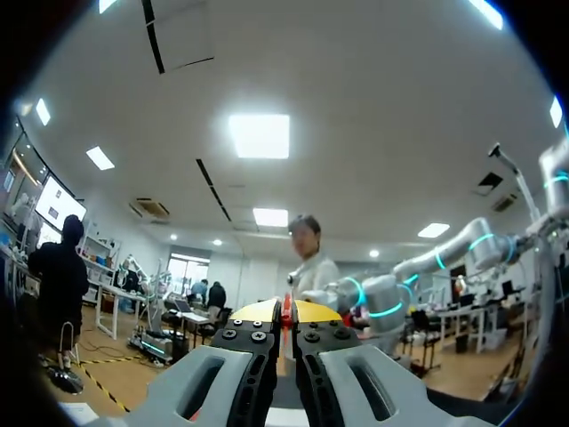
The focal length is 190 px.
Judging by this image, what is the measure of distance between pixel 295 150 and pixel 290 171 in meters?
0.360

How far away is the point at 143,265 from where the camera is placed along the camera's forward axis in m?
4.163

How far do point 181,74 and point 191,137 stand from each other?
822 millimetres

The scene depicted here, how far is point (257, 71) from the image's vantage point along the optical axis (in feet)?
3.944

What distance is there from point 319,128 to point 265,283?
4.135 meters

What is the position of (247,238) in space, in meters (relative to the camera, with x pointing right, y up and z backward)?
(-0.926, -0.429, -4.168)

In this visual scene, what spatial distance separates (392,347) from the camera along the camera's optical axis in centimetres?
177.6

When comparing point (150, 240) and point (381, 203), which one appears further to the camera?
point (150, 240)

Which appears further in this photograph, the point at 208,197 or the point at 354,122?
the point at 208,197

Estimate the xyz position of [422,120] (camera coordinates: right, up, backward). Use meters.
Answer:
(1.376, 1.021, -1.370)

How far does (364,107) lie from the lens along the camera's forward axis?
143.3 centimetres

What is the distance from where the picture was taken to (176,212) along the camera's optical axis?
3.458 m

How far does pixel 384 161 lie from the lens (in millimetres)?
2008

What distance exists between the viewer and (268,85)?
4.379 ft

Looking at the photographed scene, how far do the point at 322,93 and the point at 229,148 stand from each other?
3.944ft

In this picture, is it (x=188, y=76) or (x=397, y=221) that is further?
(x=397, y=221)

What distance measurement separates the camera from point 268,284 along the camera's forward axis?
478.7cm
